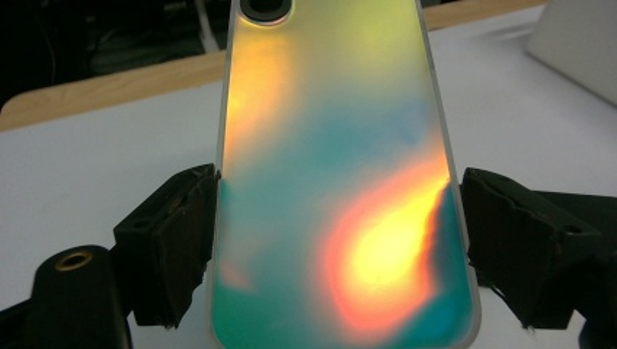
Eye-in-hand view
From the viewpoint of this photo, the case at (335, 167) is 9.1 centimetres away.
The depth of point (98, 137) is 28.0 centimetres.
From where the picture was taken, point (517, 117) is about 30.5 centimetres away.
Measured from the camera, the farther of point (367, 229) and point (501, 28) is point (501, 28).
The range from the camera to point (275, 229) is 9.0 centimetres.
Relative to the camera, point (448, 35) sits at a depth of 40.9 centimetres.
